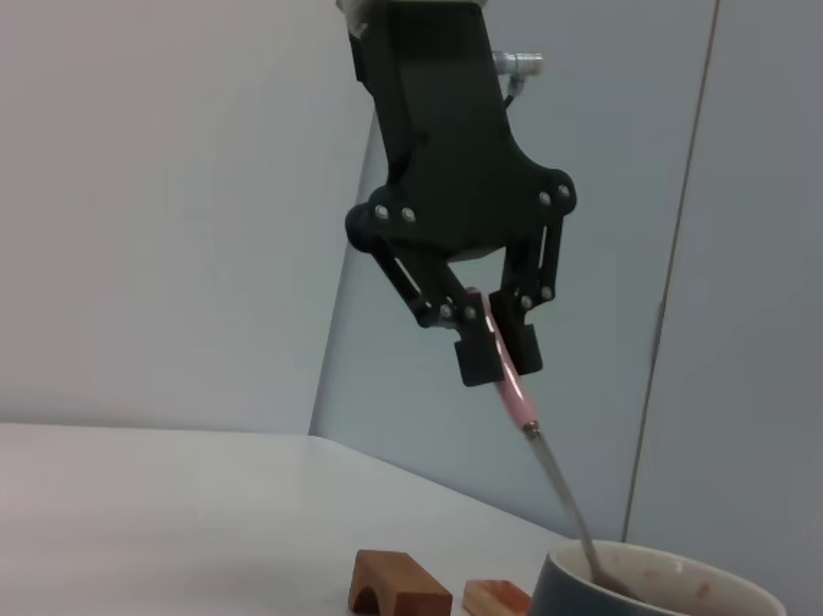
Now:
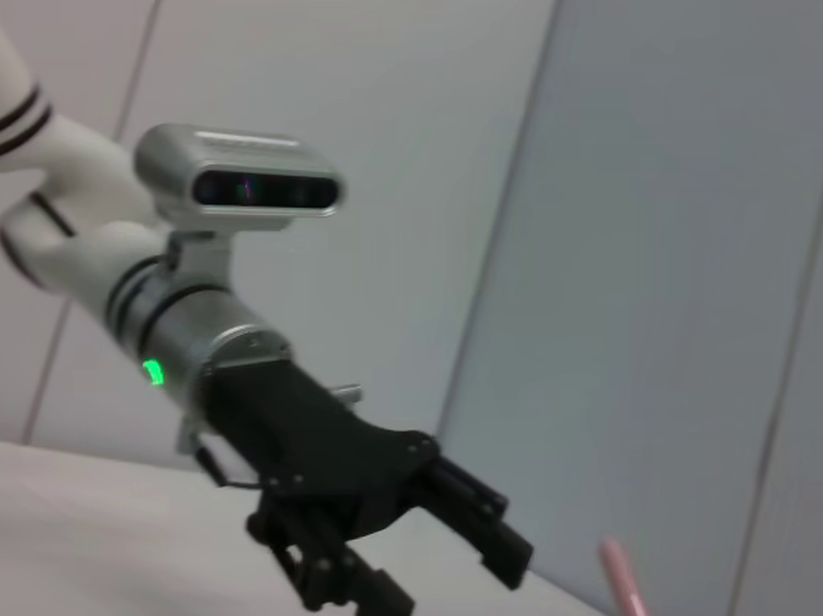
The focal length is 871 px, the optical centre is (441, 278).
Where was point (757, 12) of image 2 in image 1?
out of view
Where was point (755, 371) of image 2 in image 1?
[641, 264]
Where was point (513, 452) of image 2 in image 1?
[406, 370]
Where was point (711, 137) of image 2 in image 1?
[581, 34]
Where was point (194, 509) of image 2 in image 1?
[76, 465]
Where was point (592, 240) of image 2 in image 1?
hidden
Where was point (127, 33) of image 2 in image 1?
out of view
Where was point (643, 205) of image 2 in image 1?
[518, 109]
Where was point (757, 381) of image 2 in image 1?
[643, 273]
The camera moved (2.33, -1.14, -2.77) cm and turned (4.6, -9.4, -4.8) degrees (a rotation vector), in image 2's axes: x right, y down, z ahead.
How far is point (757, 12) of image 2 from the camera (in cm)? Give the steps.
Match in image 1: out of view, so can't triangulate
Depth ~ 77.9 cm
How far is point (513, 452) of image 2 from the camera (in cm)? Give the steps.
Match in image 1: (406, 370)
Lens distortion: small
Without the rotation = (406, 370) rotated by (-4.6, 9.4, 4.8) degrees = (539, 445)
Shift in x = 539 - 513 = 26 px
Pixels from centre = 539 - 441 = 98 px
Depth = (focal length * move right - pixels from centre * move ahead) / shift = (871 * 2.33 - 98 * (-2.77)) / 26 = (2029.43 - (-271.46)) / 26 = 2300.89 / 26 = 88.5 cm
